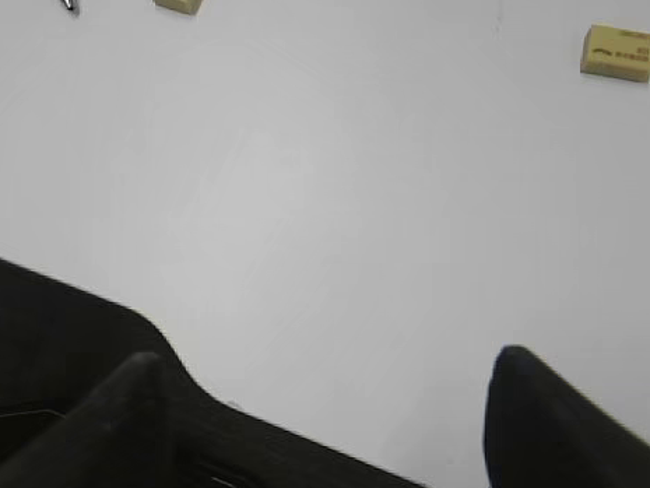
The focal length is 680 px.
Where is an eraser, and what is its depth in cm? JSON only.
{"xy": [618, 53], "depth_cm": 33.8}
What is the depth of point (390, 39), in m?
0.355
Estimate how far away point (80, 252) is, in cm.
32.9
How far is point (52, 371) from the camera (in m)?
1.025
